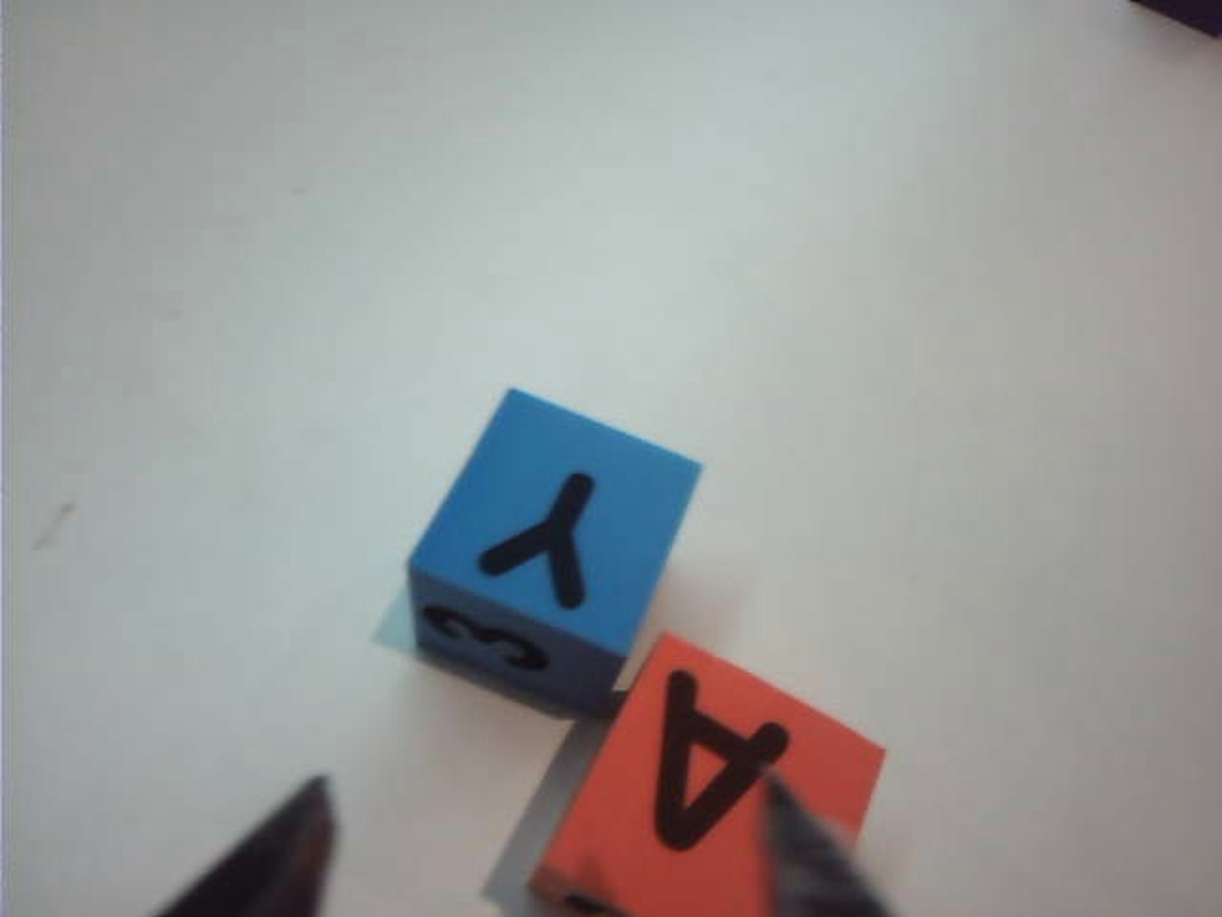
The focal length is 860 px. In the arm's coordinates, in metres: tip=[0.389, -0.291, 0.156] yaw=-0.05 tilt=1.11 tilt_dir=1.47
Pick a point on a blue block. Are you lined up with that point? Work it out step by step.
Blue block: pixel (537, 564)
Going straight down, the gripper lands: below the picture
Error right in the picture ≈ -0.003 m
Error up in the picture ≈ 0.063 m
Picture right, in the arm's axes = (cos(yaw), sin(yaw)) = (cos(-0.05), sin(-0.05)) = (0.999, -0.050)
Picture up, in the arm's axes = (-sin(yaw), cos(yaw)) = (0.050, 0.999)
Move = error right * picture right + error up * picture up = -0.003 * (0.999, -0.050) + 0.063 * (0.050, 0.999) = (0.000, 0.063) m
Goal = tip + move = (0.389, -0.291) + (0.000, 0.063) = (0.389, -0.228) m
Length of the move = sqrt(0.000^2 + 0.063^2) = 0.063 m
Lined up (within 0.02 m)? 0.063 >= 0.02, so no
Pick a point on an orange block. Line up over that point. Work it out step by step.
Orange block: pixel (659, 839)
Going straight down, the gripper lands: below the picture
Error right in the picture ≈ 0.023 m
Error up in the picture ≈ 0.010 m
Picture right, in the arm's axes = (cos(yaw), sin(yaw)) = (cos(-0.05), sin(-0.05)) = (0.999, -0.050)
Picture up, in the arm's axes = (-sin(yaw), cos(yaw)) = (0.050, 0.999)
Move = error right * picture right + error up * picture up = 0.023 * (0.999, -0.050) + 0.010 * (0.050, 0.999) = (0.023, 0.009) m
Goal = tip + move = (0.389, -0.291) + (0.023, 0.009) = (0.412, -0.282) m
Length of the move = sqrt(0.023^2 + 0.009^2) = 0.025 m
Lined up to begin with (within 0.02 m)? 0.025 >= 0.02, so no
